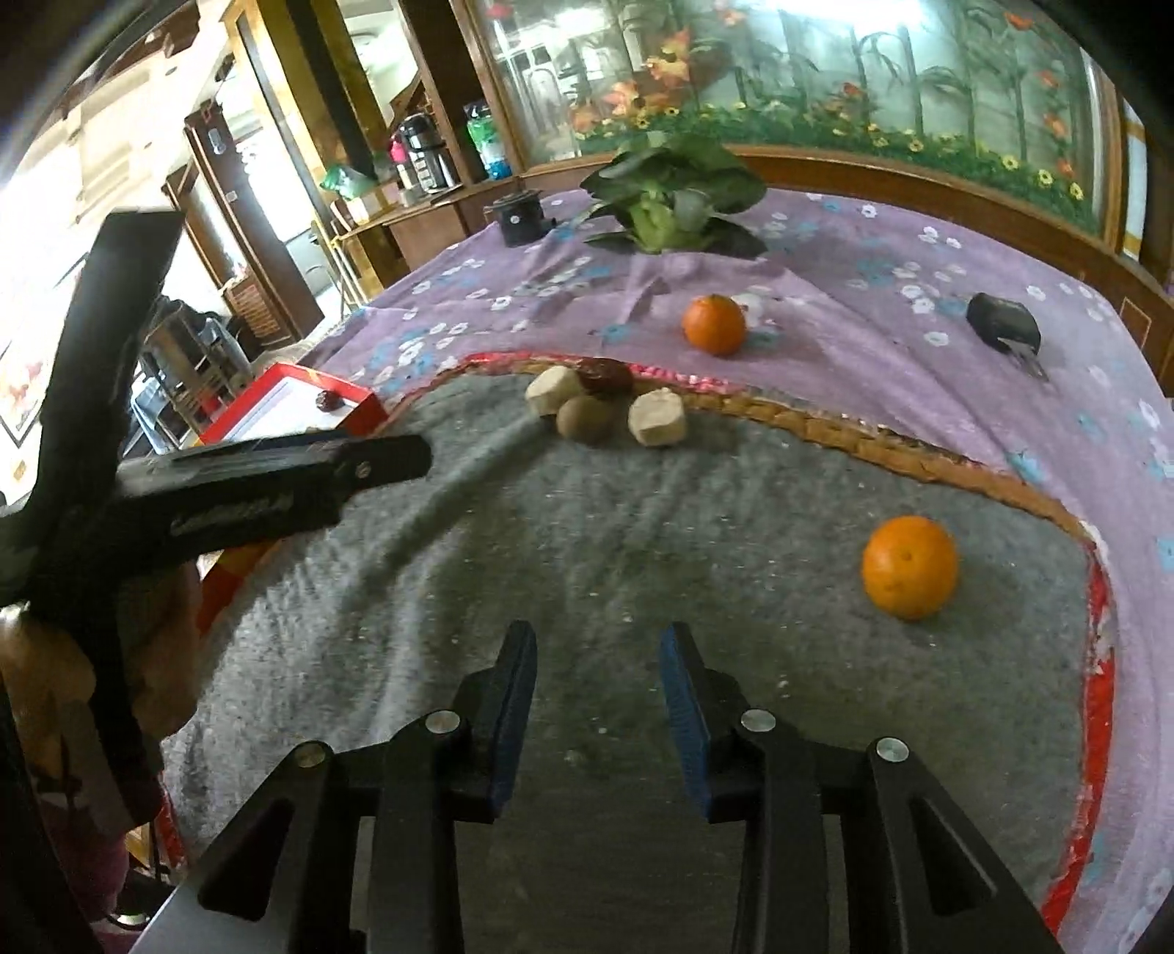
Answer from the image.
If the orange at 910,566 were pushed sideways until it fit snugly against the brown round fruit at 584,419, which way would it travel in the photo, right or left?
Answer:
left
To bring the camera into contact with one of the dark red date at 605,376 or the orange at 910,566, which needs less travel?
Answer:
the orange
If a torch held at the camera lights two identical objects, which ends up lit more strongly, the orange at 910,566 or the brown round fruit at 584,419?
Answer:
the orange
If the column index for the orange at 910,566 were accidentally copied from the dark red date at 605,376, would it be too large or too small, with columns numbered left to right?
Answer:
too small
In image coordinates where y increases downward, which object has the bigger y value: the dark red date at 605,376 or the orange at 910,566?
Answer:
the orange
